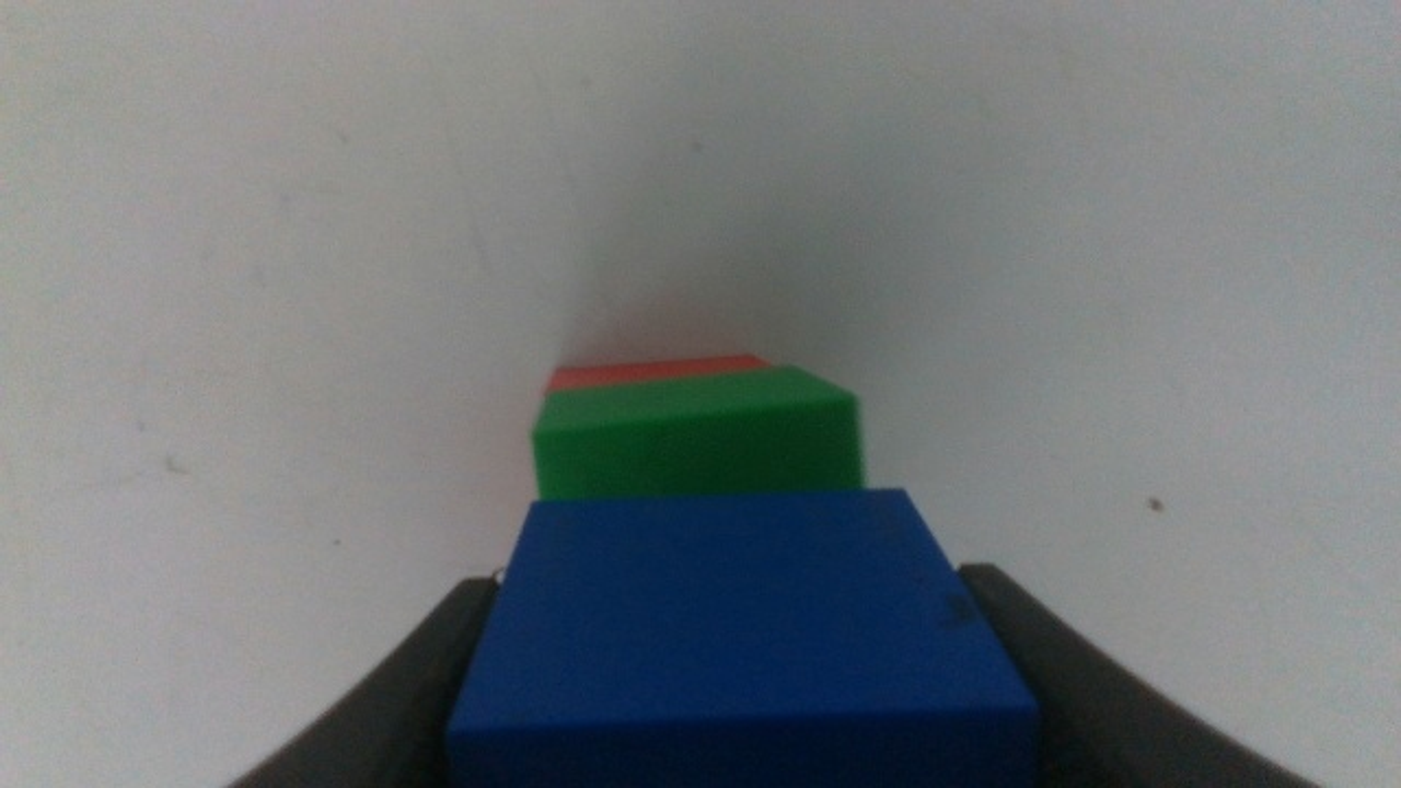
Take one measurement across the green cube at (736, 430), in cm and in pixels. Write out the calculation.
Physical size ≈ 4.8 cm
Endpoints: (532, 438), (856, 426)
Size in pixels = sqrt((856 - 532)^2 + (438 - 426)^2) = 324 px
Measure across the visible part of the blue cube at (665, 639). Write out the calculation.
Physical size ≈ 5.1 cm
Endpoints: (479, 641), (994, 637)
Size in pixels = sqrt((994 - 479)^2 + (641 - 637)^2) = 515 px
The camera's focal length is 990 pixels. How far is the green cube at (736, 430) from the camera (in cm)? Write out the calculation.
Depth = focal length * physical size / size in pixels = 990 * 4.8 / 324 = 14.7 cm
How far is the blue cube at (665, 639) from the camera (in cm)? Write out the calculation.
Depth = focal length * physical size / size in pixels = 990 * 5.1 / 515 = 9.8 cm
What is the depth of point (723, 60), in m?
0.236
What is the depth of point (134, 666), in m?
0.245
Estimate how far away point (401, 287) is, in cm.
23.7
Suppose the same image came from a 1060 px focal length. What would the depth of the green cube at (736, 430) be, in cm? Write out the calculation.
Depth = focal length * physical size / size in pixels = 1060 * 4.8 / 324 = 15.7 cm
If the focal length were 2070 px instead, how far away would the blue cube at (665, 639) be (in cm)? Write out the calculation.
Depth = focal length * physical size / size in pixels = 2070 * 5.1 / 515 = 20.5 cm
